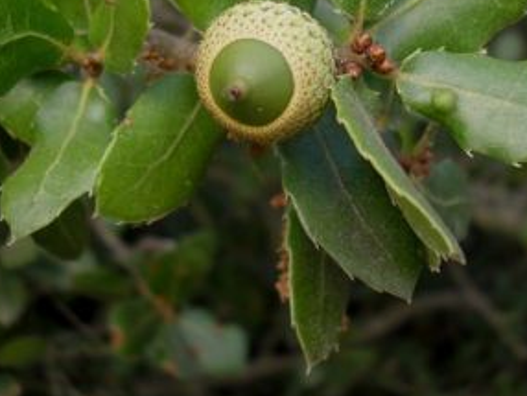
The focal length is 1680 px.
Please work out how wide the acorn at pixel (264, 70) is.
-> 1.7 centimetres
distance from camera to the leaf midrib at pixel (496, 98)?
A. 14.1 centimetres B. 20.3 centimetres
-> B.
